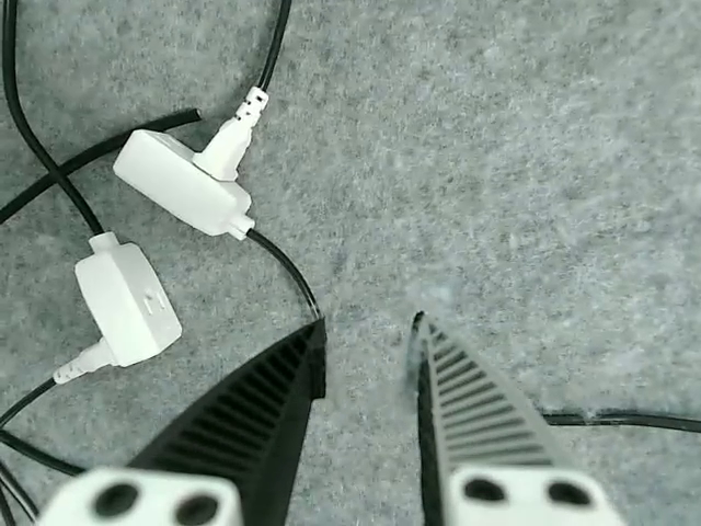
Q: What is the direct line distance between the socket block at (181, 184) and the small white plug at (232, 134)? Tell me briefly.
A: My estimate is 1.1 in.
Q: Can you tell how far the white block at (127, 304) is from the camera? Tell me briefly.
A: Close to 8.0 in.
Q: Could you tell me how long the white block at (127, 304) is in the real world? Tell me briefly.
A: My estimate is 2.1 in.
Q: Compute the depth of the small white plug at (232, 134) in camera coordinates. Tell me briefly.
A: The depth is 7.5 in.
